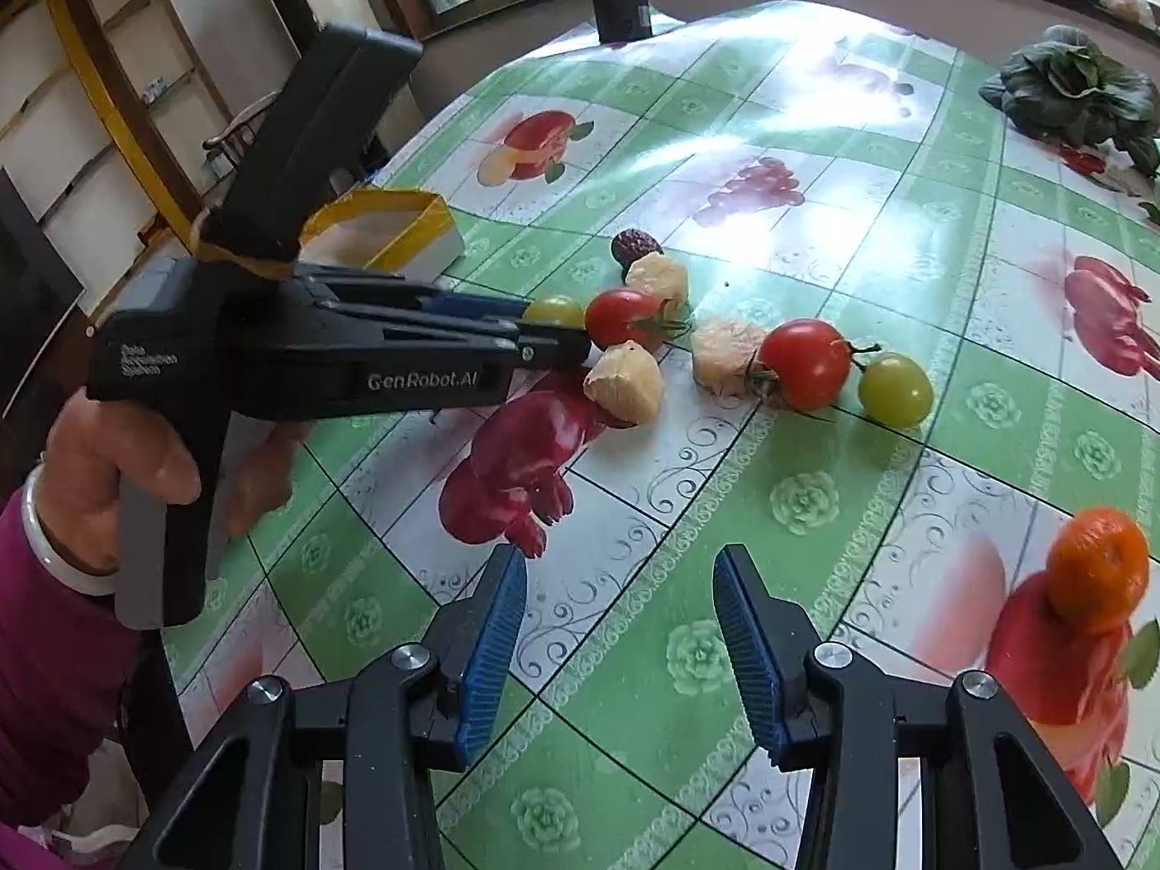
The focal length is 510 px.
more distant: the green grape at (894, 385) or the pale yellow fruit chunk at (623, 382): The pale yellow fruit chunk.
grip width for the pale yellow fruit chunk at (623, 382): 3 centimeters.
